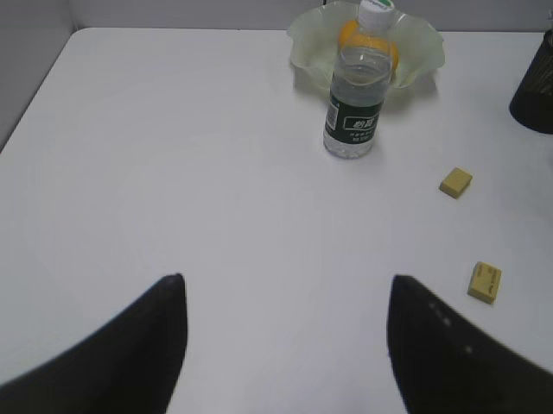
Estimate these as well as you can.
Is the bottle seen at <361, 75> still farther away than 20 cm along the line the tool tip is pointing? yes
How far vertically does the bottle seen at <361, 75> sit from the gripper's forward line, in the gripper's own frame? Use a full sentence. In the gripper frame, the vertical correction needed to align with the bottle seen at <361, 75> is 2.9 cm up.
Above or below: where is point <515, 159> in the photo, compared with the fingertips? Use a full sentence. Point <515, 159> appears above the fingertips in the photo.
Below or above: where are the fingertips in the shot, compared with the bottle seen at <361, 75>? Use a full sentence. The fingertips appear below the bottle seen at <361, 75> in the shot.
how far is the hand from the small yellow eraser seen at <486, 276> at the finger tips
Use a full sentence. Distance from the claw tips to the small yellow eraser seen at <486, 276> is estimated at 32.8 cm.
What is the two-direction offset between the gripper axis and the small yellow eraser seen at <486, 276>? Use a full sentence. The sideways and vertical offset from the gripper's axis to the small yellow eraser seen at <486, 276> is 18.6 cm right and 13.7 cm down.
